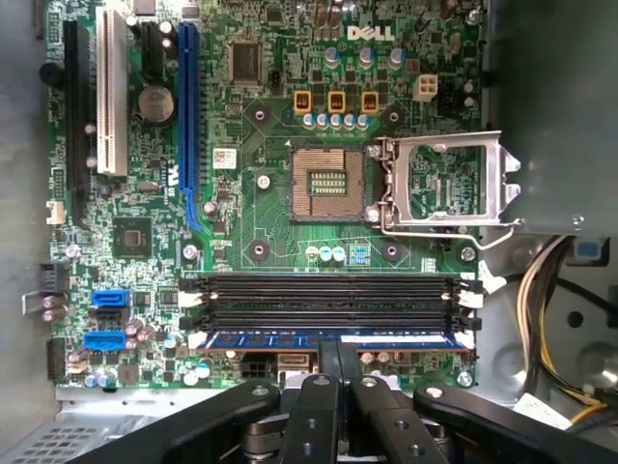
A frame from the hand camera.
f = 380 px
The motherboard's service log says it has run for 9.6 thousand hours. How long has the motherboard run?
9.6 thousand hours
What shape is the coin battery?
Round
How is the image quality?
Well lit, slightly soft
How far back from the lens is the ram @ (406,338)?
Roughly 0.199 m
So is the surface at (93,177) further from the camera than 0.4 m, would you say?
No
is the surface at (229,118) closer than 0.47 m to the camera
Yes
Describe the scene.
A green Dell motherboard sits inside a grey metal computer case, with its processor socket open and empty. Black gripper fingers reach in from the bottom edge toward a blue memory module. Bundled cables lie on the right side of the case.
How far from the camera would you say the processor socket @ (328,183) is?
Roughly 0.214 m
